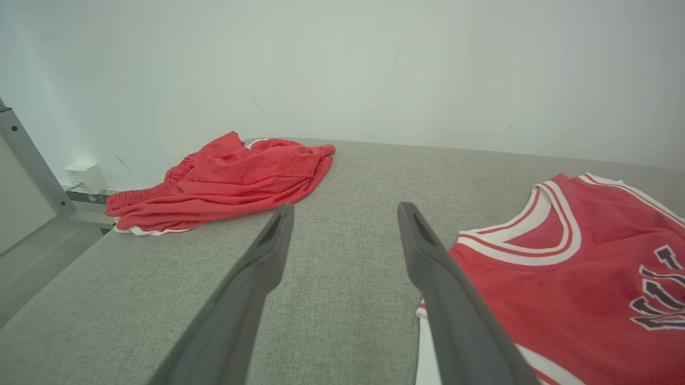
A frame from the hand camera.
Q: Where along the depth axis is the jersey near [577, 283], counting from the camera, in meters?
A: 0.180 m.
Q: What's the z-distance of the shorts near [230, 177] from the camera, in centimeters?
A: 27.7 cm.
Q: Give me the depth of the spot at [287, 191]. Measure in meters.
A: 0.286 m.
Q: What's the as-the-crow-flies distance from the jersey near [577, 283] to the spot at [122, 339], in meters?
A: 0.331 m.
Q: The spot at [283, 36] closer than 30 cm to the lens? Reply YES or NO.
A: NO.
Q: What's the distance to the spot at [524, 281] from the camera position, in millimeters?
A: 188 mm.
